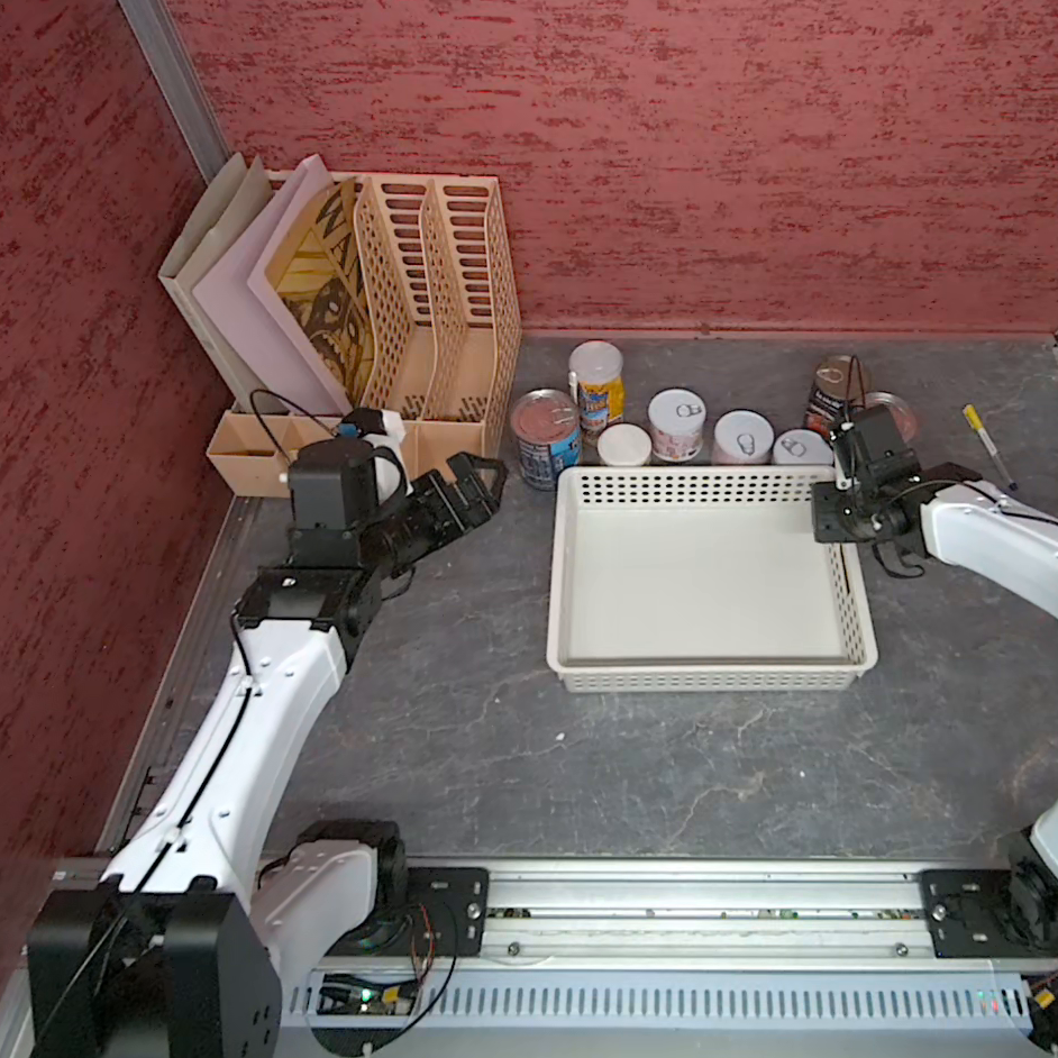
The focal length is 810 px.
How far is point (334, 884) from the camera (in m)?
0.587
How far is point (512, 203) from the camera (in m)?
1.086
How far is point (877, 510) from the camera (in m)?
0.712
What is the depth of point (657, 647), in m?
0.908
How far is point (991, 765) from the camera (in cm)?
85.1
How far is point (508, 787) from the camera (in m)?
0.826
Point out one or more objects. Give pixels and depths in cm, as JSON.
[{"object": "dark red labelled can", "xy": [837, 379], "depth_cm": 104.8}, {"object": "yellow labelled tall can", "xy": [594, 365], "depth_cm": 101.1}, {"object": "brown patterned magazine", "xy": [316, 275], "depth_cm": 99.0}, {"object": "blue labelled can", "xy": [544, 423], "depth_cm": 99.0}, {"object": "aluminium front rail", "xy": [593, 913], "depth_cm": 76.9}, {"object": "small green can white lid", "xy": [796, 447], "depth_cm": 103.0}]
